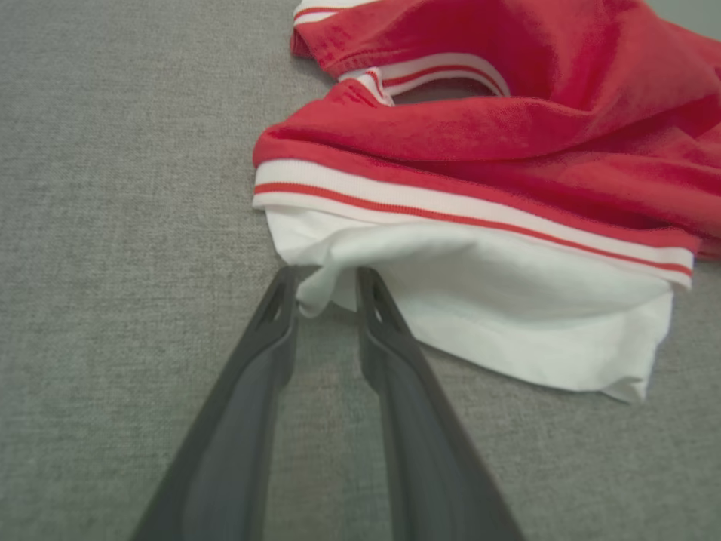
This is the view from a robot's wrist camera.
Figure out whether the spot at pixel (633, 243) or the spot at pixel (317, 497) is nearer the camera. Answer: The spot at pixel (317, 497)
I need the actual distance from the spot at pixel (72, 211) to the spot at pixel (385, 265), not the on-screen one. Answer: 10.4 centimeters
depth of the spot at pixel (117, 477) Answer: 8.3 centimeters
